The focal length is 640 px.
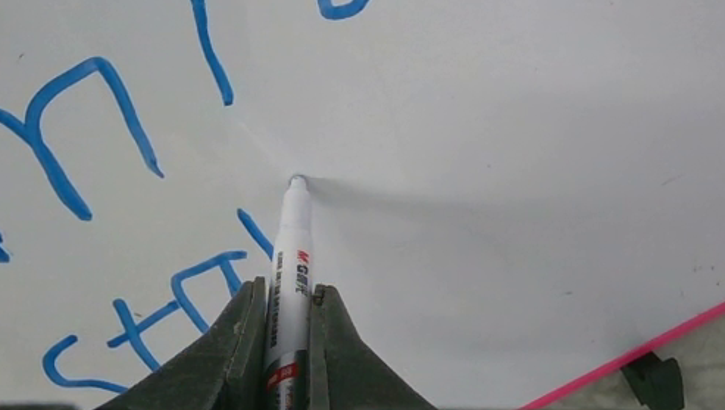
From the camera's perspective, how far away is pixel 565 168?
21.0cm

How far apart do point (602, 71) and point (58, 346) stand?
187 millimetres

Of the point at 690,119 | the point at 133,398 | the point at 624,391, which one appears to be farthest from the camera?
the point at 624,391

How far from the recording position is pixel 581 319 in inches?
10.00

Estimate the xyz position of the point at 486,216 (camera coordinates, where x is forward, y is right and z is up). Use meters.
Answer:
(0.212, 0.040, -0.004)

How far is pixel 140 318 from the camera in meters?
0.198

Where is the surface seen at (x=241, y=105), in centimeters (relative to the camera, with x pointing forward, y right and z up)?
(16.8, -3.2, 2.7)

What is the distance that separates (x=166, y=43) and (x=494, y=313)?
5.96 inches

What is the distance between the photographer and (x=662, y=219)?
0.236m

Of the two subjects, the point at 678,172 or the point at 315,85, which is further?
the point at 678,172

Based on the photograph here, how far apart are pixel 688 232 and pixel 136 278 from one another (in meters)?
0.197

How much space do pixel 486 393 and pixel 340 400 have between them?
20.0 cm

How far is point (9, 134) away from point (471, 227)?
0.140 meters

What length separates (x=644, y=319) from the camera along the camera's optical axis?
265 mm

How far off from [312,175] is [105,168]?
0.189 feet

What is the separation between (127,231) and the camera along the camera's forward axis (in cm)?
18.0

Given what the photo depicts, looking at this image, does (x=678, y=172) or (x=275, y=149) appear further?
(x=678, y=172)

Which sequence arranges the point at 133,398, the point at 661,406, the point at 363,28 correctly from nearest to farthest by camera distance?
1. the point at 133,398
2. the point at 363,28
3. the point at 661,406

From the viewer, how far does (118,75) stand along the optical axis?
0.156 metres

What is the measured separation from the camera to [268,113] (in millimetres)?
172

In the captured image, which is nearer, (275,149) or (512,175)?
(275,149)

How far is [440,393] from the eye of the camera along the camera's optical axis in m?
0.256

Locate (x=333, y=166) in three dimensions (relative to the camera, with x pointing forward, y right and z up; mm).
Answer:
(186, -9, 11)
